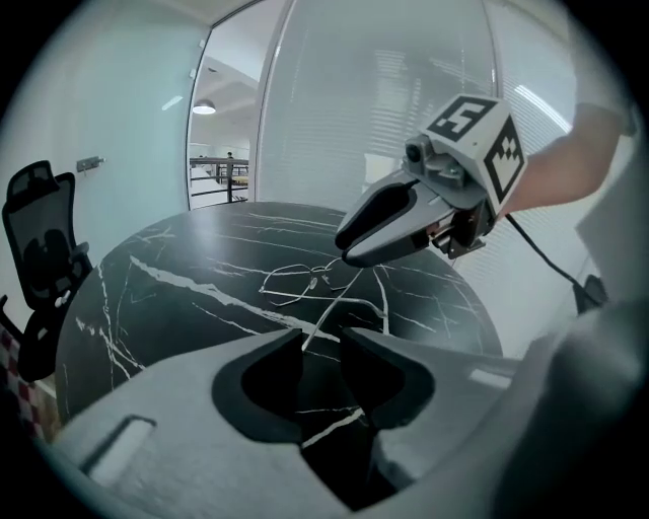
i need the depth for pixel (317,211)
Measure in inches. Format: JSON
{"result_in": 22.8}
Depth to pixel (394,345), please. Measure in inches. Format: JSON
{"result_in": 2.7}
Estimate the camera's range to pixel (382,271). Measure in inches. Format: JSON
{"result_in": 10.5}
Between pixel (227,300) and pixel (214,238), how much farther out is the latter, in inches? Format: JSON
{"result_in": 4.6}
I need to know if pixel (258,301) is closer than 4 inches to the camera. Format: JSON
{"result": false}
